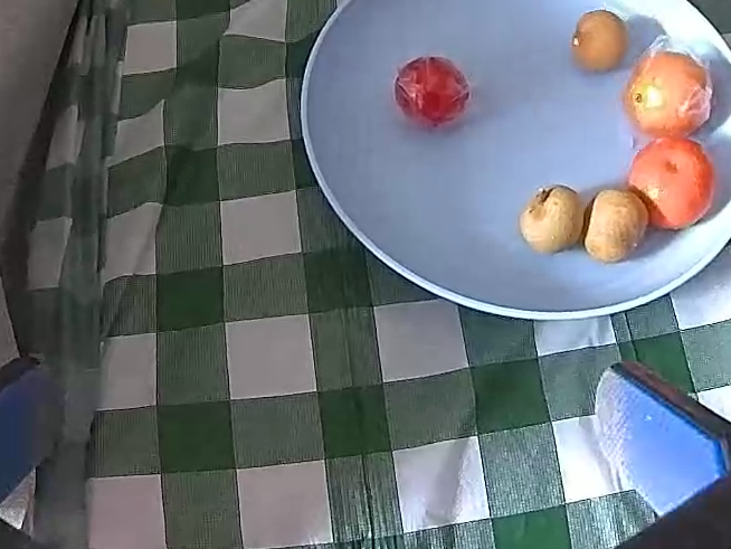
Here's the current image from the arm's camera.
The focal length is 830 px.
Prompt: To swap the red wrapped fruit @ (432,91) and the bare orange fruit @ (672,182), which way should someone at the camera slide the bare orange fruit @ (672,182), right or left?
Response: left

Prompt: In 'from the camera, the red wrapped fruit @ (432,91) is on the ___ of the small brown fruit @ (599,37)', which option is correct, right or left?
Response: left

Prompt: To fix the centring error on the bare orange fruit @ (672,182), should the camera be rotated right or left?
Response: right

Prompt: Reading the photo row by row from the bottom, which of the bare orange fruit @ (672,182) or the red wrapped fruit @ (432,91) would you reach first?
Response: the bare orange fruit

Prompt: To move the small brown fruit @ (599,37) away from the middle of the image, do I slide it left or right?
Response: right

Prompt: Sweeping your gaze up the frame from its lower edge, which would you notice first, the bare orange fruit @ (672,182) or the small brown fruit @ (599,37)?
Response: the bare orange fruit

